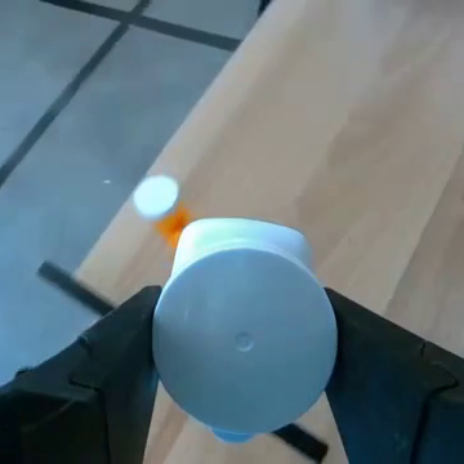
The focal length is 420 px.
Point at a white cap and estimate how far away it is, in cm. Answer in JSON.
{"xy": [156, 191], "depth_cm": 24.2}
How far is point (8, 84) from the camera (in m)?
2.025
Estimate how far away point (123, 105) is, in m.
1.778
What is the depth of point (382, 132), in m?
0.293
